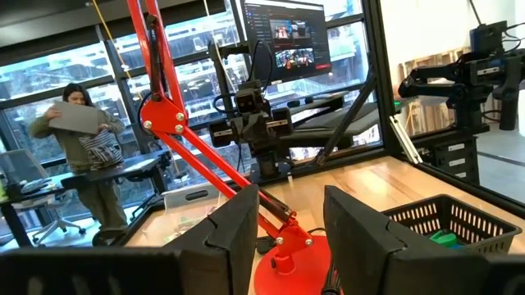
Operator: Looking down the gripper's axis, how far ahead of the tips is the black basket at (477, 233)?
Robot: About 186 millimetres.
Operator: Estimate how far the black basket at (477, 233) sits to the left or right of the gripper tips.
Robot: I'd say 263 millimetres right.
